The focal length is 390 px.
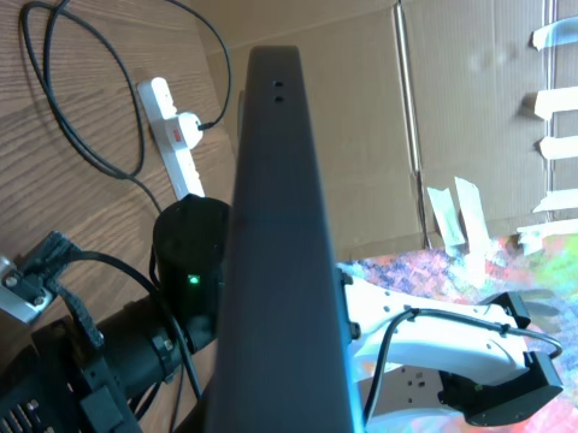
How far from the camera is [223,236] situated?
244 mm

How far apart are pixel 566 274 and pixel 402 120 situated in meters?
0.64

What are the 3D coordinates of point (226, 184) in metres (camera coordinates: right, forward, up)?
(-0.139, 0.875, 0.071)

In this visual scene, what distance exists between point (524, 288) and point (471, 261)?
18.0 cm

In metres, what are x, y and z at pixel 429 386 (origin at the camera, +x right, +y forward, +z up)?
(0.158, 0.443, -0.192)

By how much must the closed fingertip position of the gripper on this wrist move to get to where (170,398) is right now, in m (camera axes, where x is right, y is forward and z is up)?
(-0.144, 0.384, -0.193)

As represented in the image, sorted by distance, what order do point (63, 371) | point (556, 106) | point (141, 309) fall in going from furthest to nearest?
point (556, 106) > point (141, 309) > point (63, 371)

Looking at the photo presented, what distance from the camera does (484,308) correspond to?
14.67 inches

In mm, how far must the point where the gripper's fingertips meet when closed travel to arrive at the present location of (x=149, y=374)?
199

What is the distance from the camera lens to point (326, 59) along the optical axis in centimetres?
88.2

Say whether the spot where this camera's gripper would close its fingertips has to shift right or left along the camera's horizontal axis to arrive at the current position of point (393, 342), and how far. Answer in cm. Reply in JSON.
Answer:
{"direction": "right", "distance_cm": 8.8}

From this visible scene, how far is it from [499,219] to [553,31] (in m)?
0.44

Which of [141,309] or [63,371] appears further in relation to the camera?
[141,309]

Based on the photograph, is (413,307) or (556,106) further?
(556,106)

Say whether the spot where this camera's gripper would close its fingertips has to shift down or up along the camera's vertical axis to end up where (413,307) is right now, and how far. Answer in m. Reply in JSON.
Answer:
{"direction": "down", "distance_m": 0.044}

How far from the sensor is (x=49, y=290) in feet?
0.77

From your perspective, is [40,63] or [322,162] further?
[322,162]

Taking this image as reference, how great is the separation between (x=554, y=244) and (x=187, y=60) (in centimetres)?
101.9

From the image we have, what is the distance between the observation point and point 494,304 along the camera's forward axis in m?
0.38

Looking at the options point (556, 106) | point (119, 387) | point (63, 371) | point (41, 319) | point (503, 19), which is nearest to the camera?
point (63, 371)

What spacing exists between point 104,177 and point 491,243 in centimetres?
97.7

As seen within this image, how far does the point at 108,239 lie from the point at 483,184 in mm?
891

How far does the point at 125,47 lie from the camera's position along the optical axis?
537 millimetres

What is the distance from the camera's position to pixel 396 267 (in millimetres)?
1092

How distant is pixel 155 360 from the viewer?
0.851ft

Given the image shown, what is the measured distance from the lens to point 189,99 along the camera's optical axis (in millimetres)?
747

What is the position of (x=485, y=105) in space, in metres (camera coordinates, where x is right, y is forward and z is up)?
(0.452, 0.908, 0.256)
